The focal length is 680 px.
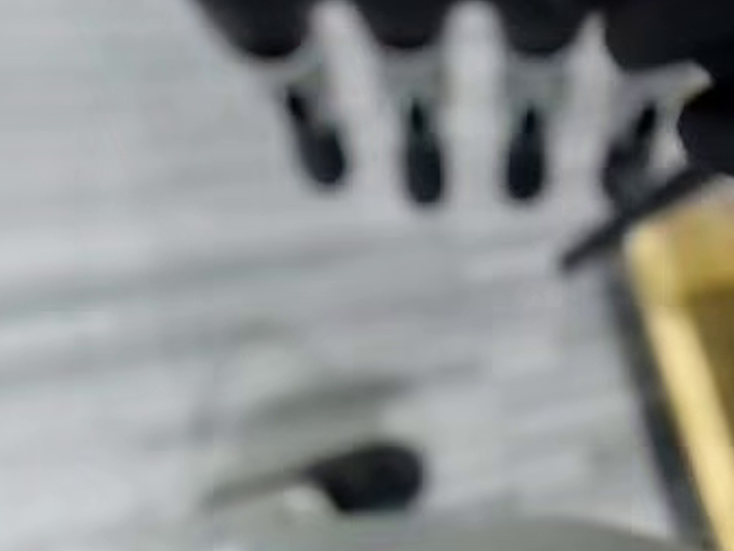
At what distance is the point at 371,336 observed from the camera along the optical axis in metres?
0.660

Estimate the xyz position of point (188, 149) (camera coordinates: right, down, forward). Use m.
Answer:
(-0.161, -0.117, 0.694)

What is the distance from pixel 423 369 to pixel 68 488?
30.3 centimetres

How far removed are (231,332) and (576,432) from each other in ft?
1.127

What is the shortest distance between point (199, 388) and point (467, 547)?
19.93 inches

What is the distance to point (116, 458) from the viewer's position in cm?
60.5

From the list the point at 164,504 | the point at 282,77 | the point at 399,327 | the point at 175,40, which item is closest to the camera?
the point at 282,77

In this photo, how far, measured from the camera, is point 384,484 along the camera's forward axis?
2.026ft

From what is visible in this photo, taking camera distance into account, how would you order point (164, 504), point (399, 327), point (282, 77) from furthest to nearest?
point (399, 327)
point (164, 504)
point (282, 77)

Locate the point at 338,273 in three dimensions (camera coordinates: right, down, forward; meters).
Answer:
(-0.025, -0.002, 0.674)

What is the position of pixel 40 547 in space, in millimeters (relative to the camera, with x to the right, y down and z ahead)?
(-246, 212, 582)

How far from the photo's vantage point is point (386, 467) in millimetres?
623

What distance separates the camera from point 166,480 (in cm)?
60.4

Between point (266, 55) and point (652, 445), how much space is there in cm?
66.1

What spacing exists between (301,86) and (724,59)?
0.090 metres

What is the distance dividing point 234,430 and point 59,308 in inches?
6.88

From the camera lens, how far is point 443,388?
653 millimetres

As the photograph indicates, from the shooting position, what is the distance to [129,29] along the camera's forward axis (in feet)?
2.378

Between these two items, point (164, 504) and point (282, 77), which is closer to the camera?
point (282, 77)

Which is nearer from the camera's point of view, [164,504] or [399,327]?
[164,504]

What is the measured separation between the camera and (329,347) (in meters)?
0.651

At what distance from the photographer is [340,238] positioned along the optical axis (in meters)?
0.685
